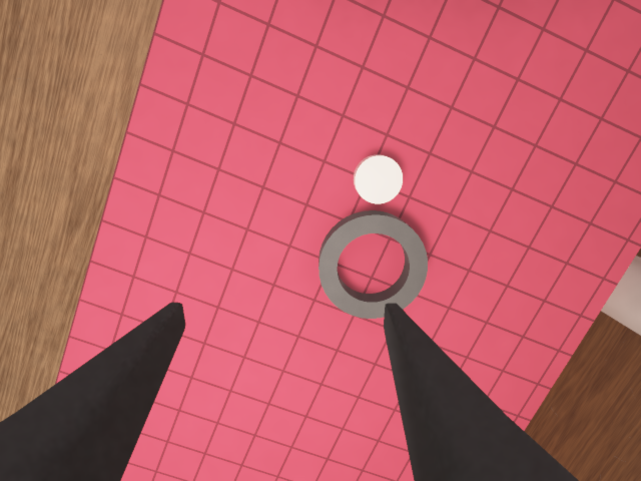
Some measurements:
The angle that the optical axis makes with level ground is 75 deg.
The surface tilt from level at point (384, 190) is 0 deg.
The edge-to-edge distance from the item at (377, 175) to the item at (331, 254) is 10 millimeters.
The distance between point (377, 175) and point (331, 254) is 92 millimeters.
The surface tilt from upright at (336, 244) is 90 deg.
